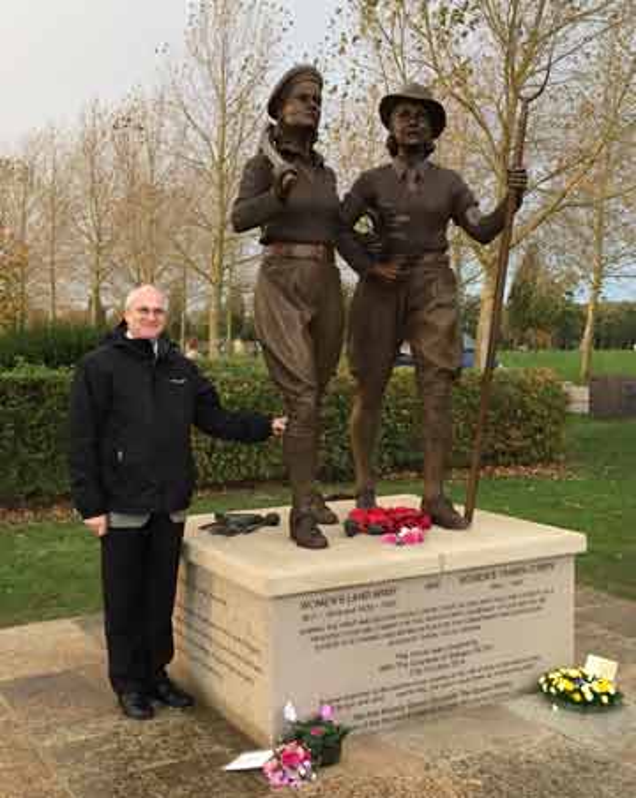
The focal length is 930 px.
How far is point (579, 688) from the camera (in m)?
4.438
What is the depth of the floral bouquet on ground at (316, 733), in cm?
384.0
